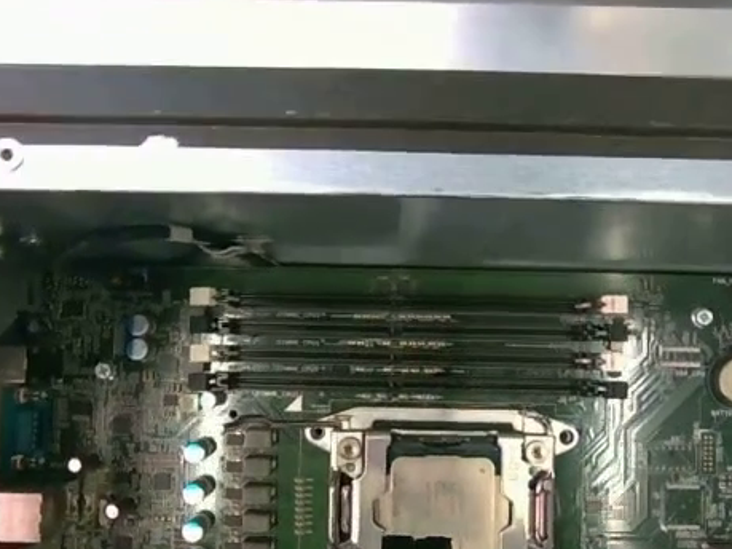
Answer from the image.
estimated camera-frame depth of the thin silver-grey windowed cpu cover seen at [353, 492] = 8.9 in
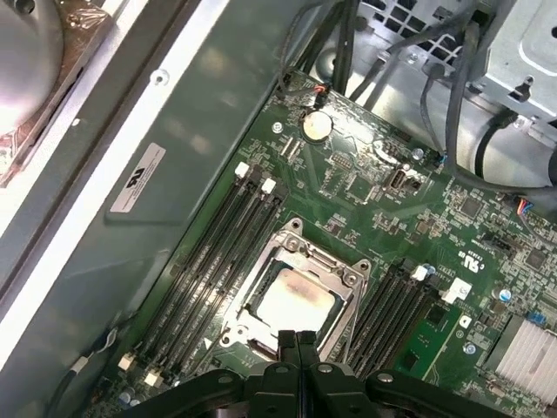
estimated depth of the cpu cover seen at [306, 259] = 9.2 in
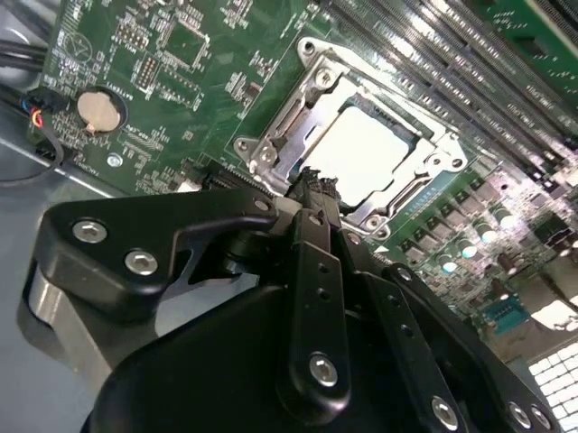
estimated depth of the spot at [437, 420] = 2.4 in
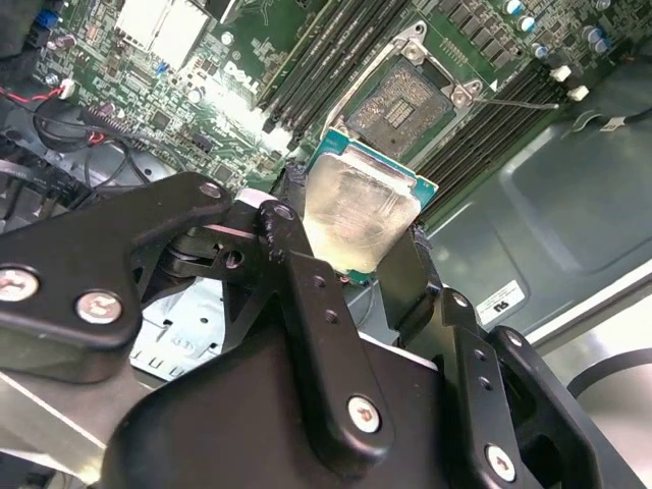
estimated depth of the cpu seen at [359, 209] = 5.7 in
